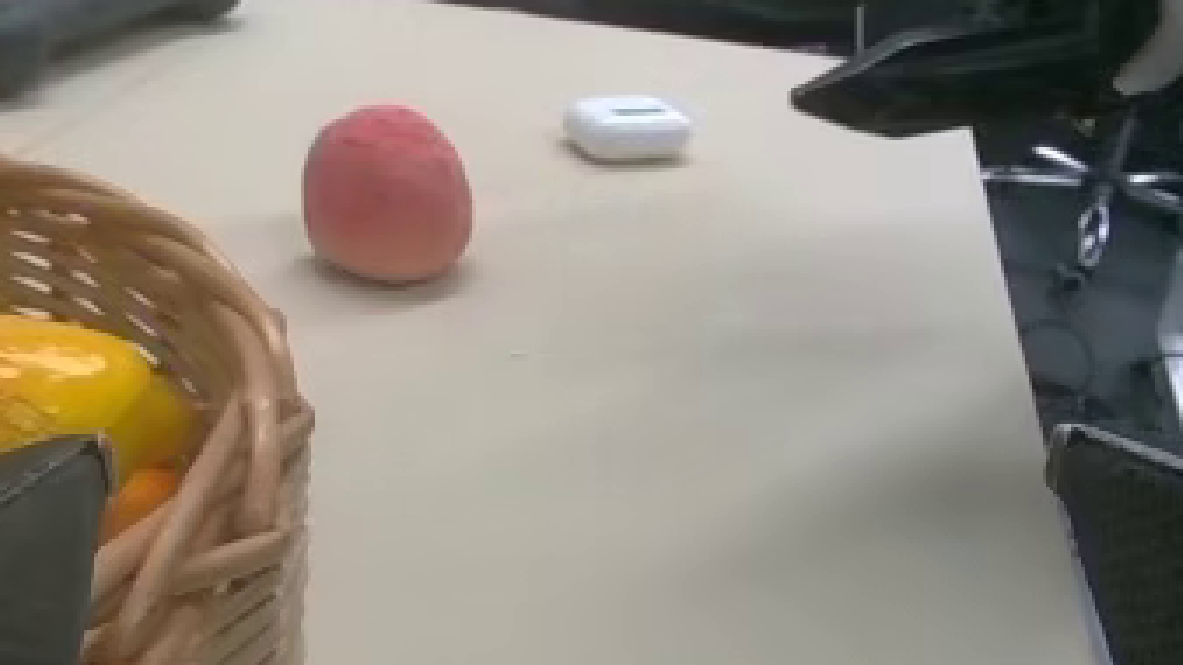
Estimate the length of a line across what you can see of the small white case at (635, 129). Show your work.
True span ≈ 5.7 cm
Edge pixels: (565, 129), (691, 129)
Span in pixels = 691 − 565 = 126 px
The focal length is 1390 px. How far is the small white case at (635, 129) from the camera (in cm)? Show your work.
Depth = focal length × true span ÷ span in pixels = 1390 × 5.7 ÷ 126 = 62.9 cm
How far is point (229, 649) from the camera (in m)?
0.17
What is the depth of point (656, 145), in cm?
63.6
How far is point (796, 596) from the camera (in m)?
0.34
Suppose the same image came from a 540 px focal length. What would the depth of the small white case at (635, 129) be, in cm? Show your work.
Depth = focal length × true span ÷ span in pixels = 540 × 5.7 ÷ 126 = 24.4 cm
